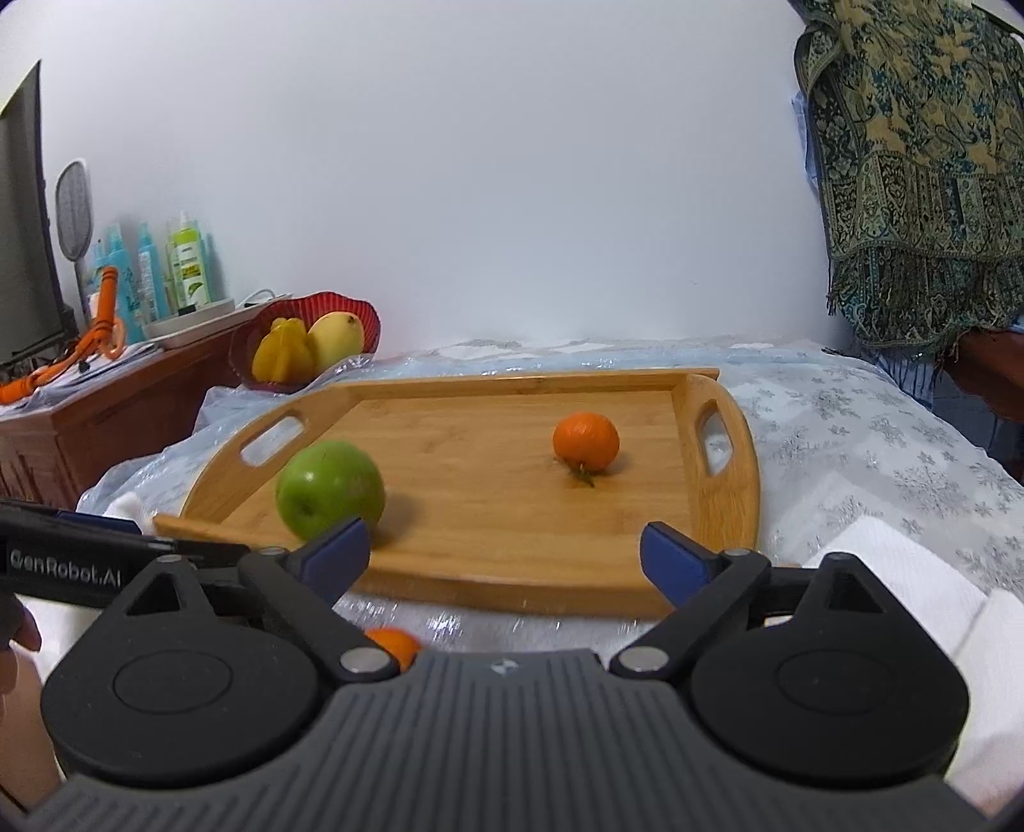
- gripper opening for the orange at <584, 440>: 4 cm
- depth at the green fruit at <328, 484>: 23 cm
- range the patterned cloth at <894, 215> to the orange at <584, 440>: 58 cm
